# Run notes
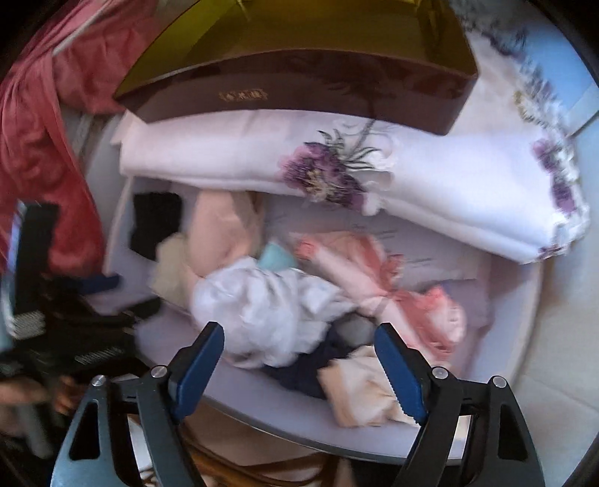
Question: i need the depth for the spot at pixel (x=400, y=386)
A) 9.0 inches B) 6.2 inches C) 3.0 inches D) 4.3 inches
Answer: C) 3.0 inches

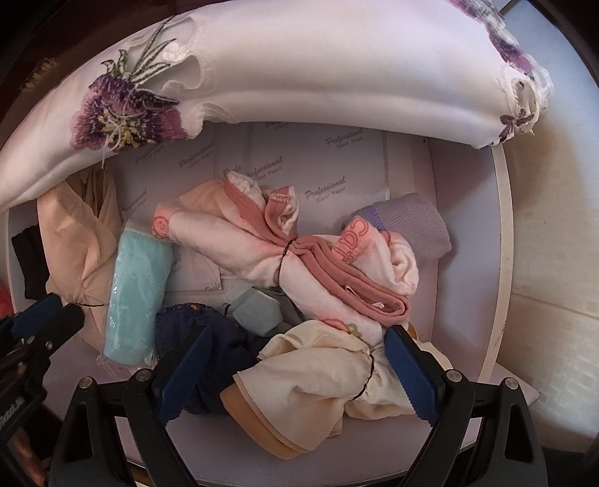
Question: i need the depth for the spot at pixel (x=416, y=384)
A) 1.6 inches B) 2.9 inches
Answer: B) 2.9 inches

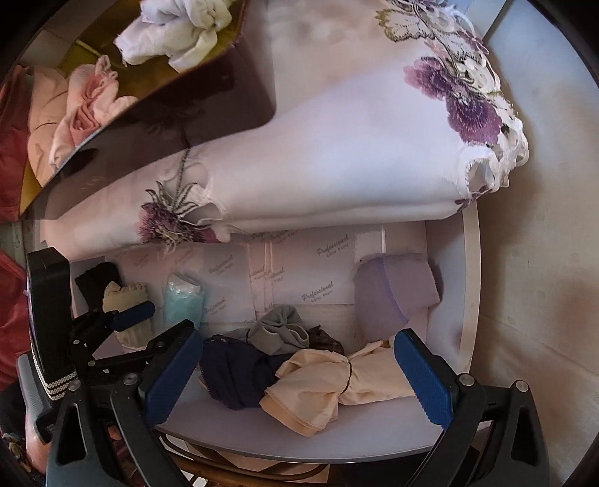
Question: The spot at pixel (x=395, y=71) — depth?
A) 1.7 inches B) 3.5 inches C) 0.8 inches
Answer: B) 3.5 inches

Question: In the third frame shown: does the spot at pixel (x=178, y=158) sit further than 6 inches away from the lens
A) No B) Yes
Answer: A) No

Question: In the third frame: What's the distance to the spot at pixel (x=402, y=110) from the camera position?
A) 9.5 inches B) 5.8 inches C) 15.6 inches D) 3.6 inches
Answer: D) 3.6 inches

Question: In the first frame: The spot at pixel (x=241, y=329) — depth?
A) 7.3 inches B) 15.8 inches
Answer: A) 7.3 inches

